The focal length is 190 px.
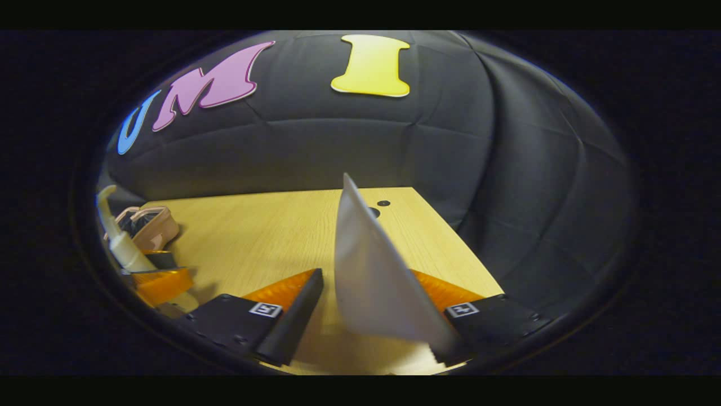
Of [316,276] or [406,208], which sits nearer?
[316,276]

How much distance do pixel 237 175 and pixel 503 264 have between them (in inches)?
32.34

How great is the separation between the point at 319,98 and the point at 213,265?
37.9cm

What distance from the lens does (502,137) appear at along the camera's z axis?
34.7cm

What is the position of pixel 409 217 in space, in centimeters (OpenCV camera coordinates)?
(8.7, 2.0, 31.6)

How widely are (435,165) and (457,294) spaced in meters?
0.396

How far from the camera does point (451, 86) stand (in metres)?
0.290

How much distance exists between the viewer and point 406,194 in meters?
0.408

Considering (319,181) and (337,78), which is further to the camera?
(319,181)

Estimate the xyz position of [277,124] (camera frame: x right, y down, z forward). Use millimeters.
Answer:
(-170, -193, 302)

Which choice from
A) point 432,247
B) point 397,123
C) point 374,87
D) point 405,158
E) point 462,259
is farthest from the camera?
point 405,158

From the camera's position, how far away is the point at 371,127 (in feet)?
1.120

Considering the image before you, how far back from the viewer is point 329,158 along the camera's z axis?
14.94 inches

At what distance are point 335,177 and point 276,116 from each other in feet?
0.691

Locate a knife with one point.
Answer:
[377,276]

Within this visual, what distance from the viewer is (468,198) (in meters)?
0.500

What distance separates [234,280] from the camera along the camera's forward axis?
0.564 ft

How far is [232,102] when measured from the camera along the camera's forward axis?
0.784 ft
